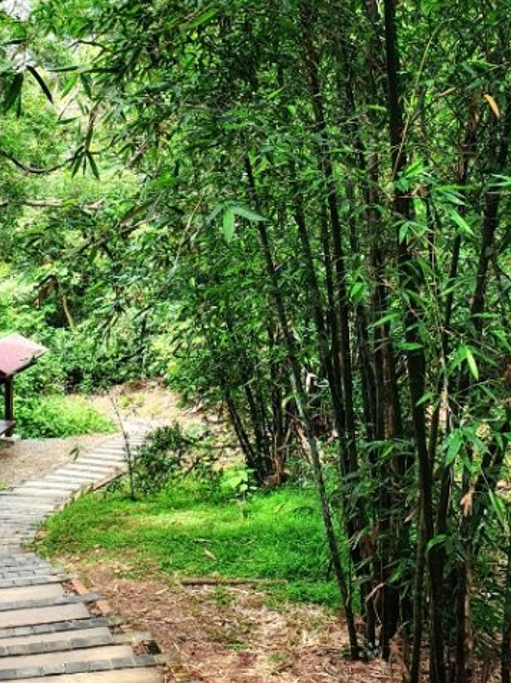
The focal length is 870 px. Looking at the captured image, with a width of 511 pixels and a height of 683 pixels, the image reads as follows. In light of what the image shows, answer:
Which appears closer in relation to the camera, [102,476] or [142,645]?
[142,645]

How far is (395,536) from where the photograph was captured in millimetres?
2921

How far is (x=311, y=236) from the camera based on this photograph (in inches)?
130

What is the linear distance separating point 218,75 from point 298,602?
2708 mm

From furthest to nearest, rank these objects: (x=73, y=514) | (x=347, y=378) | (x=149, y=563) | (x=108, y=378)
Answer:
(x=108, y=378) → (x=73, y=514) → (x=149, y=563) → (x=347, y=378)

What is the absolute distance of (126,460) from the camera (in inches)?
348

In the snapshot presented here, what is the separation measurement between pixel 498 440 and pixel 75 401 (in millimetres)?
11699

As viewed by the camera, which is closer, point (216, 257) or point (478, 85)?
point (478, 85)

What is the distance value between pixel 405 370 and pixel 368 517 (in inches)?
20.1

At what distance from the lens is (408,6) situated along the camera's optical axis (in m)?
2.49

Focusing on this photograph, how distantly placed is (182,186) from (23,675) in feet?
6.80

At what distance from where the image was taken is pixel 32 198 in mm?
7968

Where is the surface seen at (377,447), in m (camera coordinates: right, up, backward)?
(0.38, -0.32, -2.82)

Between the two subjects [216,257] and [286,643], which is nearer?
[216,257]

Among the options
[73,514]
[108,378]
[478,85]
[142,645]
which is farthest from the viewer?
[108,378]

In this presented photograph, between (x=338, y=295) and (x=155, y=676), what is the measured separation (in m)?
1.62

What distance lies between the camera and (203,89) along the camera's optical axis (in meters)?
2.47

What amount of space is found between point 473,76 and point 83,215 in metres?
2.62

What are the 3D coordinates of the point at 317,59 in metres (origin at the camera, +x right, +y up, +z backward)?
(0.19, 0.85, -2.53)

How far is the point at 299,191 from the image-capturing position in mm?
2733

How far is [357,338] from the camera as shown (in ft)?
10.4

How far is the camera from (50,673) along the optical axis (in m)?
3.45

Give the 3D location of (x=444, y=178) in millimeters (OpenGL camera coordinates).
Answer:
(526, 457, -2394)
